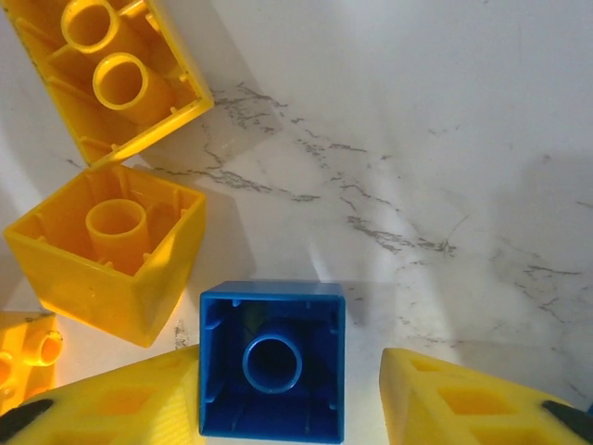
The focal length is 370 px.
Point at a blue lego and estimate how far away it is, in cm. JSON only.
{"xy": [260, 319], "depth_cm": 9.6}
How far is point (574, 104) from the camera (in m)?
0.095
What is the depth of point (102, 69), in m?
0.084
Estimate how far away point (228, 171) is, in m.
0.103
